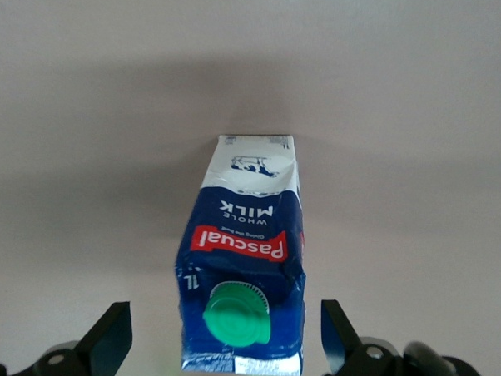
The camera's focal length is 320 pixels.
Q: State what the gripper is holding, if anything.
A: Nothing; the jaws are open
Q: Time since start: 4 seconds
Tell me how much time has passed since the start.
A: 4 seconds
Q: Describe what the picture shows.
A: A blue and white Pascual whole milk carton with a green cap lies on a plain pale surface between two open black gripper jaws.
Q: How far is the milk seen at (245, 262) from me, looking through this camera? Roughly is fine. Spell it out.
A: Seventeen centimetres
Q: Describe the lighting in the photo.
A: Dim, with soft shadows
